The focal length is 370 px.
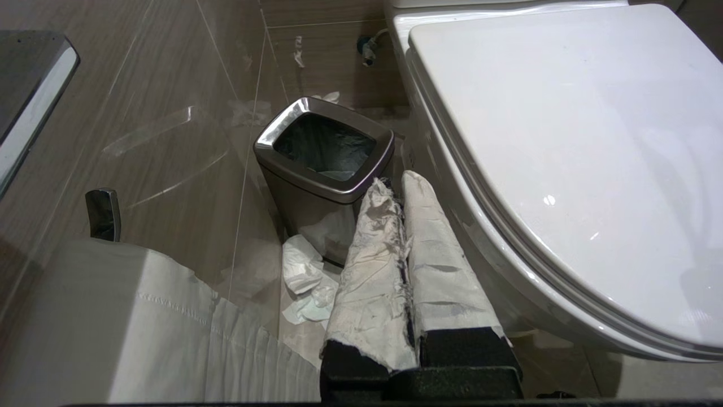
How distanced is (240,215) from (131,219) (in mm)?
287

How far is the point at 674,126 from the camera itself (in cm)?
42.4

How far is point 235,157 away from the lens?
587 mm

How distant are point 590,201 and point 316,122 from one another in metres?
0.50

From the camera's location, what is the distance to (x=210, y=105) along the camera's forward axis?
1.637 ft

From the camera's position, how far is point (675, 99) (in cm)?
44.5

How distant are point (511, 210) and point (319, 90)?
2.754ft

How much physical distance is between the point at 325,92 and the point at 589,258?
908 millimetres

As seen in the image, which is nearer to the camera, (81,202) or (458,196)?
(81,202)

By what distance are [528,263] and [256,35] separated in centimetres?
73.4

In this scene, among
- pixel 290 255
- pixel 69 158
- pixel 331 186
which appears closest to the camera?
pixel 69 158

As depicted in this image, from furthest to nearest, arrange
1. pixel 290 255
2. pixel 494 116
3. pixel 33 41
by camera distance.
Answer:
1. pixel 290 255
2. pixel 494 116
3. pixel 33 41

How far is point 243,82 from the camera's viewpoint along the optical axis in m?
0.68

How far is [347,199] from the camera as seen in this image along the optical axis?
0.60m

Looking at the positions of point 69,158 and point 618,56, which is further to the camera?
point 618,56

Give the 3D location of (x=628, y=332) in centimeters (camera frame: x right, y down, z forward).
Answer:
(23.6, 11.3, 32.7)

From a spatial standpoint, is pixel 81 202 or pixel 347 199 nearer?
pixel 81 202

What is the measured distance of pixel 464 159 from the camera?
43.5 cm

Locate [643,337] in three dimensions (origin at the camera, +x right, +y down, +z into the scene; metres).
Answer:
(0.247, 0.118, 0.324)

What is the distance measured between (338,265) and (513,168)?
0.51 m

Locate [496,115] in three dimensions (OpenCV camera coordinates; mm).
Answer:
(159, -109, 446)

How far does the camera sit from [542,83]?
1.539ft

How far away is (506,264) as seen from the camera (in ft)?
1.28
